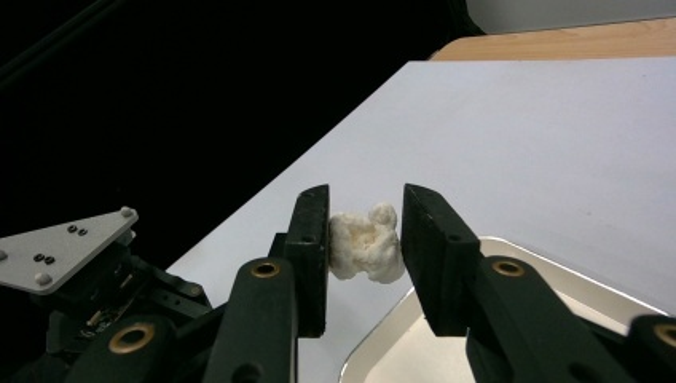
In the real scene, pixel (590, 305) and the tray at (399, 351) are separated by 11 centimeters, point to point.
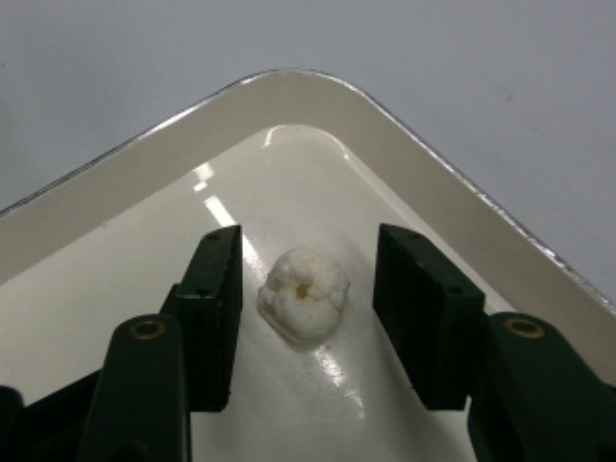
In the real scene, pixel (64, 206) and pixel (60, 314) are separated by 3 centimeters, point to point.
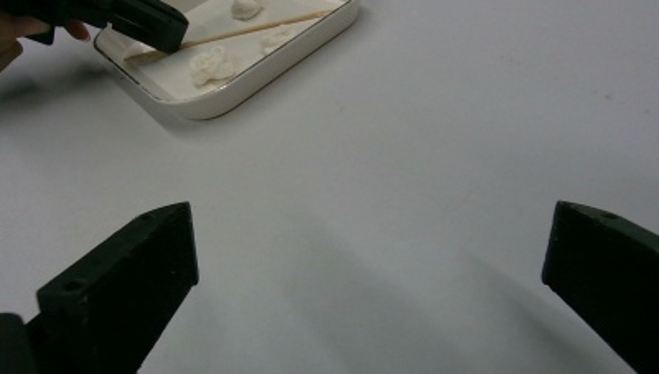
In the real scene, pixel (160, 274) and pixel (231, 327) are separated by 6 centimeters, point to point.
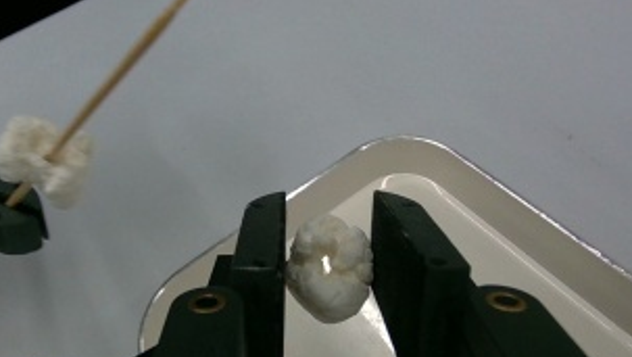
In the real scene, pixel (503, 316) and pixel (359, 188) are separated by 14 centimeters, point to point.
